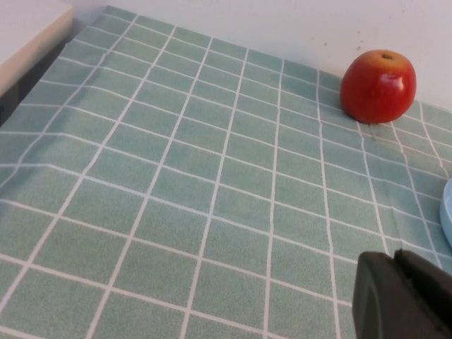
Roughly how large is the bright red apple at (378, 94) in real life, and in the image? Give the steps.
Real span: about 7.8 cm
Opposite edges: (378, 50), (378, 123)
Span in the image = 123 - 50 = 73 px
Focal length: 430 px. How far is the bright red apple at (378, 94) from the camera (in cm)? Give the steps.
Distance from the camera = focal length * real span / span in the image = 430 * 7.8 / 73 = 45.9 cm
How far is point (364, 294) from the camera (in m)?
0.106
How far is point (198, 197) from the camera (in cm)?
32.3
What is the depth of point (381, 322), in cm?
8.0
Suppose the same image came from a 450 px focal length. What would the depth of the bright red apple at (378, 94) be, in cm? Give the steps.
Distance from the camera = focal length * real span / span in the image = 450 * 7.8 / 73 = 48.1 cm
